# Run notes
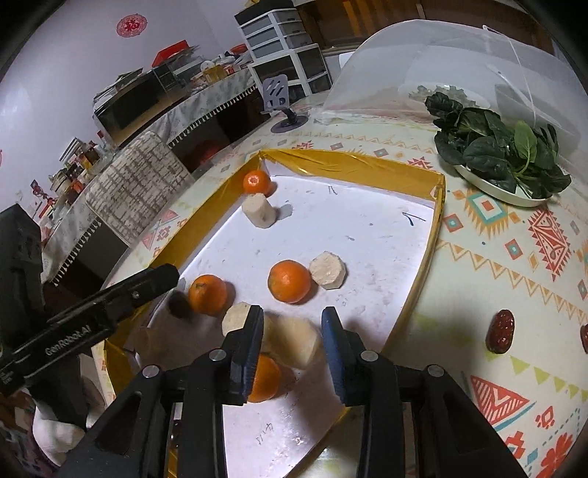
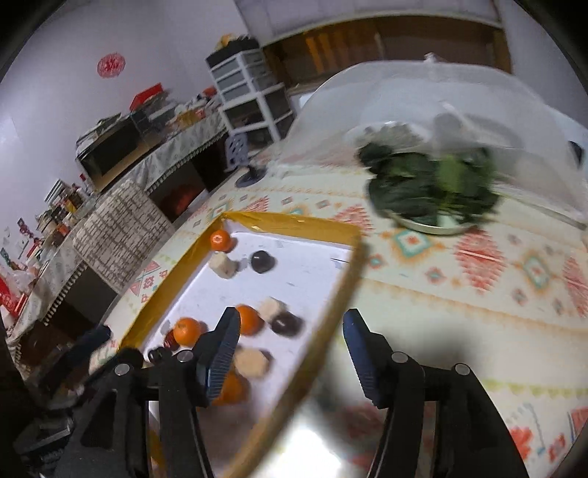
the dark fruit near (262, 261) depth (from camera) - 27.6cm
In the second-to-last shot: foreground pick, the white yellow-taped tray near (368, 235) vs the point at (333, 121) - the white yellow-taped tray near (368, 235)
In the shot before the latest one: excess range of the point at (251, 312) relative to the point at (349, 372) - 4.5cm
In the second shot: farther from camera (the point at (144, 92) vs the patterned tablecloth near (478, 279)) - the point at (144, 92)
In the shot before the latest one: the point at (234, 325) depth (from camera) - 14.8cm
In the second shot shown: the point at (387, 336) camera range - 18.6cm
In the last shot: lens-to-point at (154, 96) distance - 110.4cm
